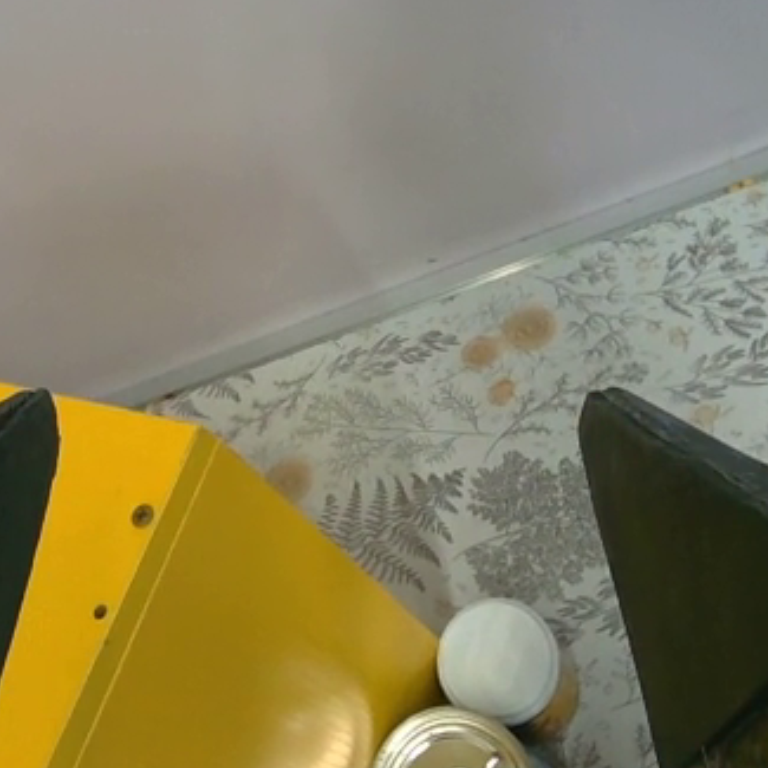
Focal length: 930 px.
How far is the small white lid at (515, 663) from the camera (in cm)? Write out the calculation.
Physical span ≈ 6.5 cm
Edges: (443, 637), (558, 679)
Span in pixels = √((558 - 443)² + (679 - 637)²) = 122 px
Depth = focal length · physical span / span in pixels = 930 · 6.5 / 122 = 49.5 cm
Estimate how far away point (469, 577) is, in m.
0.607
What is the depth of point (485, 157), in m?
0.682
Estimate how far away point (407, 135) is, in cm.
65.4
